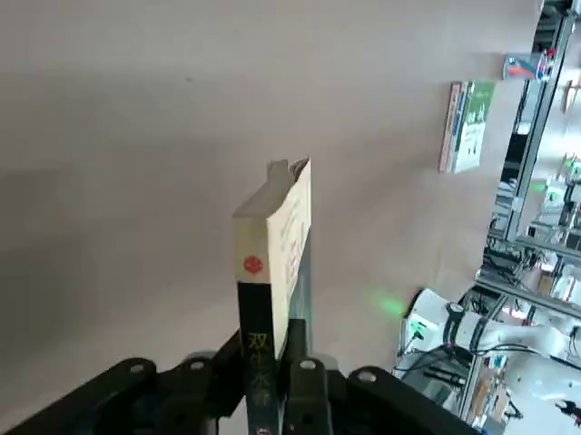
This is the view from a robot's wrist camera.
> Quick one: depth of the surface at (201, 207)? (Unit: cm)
approx. 45.1 cm
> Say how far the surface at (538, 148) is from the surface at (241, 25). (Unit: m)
approx. 2.064 m
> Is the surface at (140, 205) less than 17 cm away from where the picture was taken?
no
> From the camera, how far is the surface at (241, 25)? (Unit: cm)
approx. 42.1 cm
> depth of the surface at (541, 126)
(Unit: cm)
approx. 187.8 cm
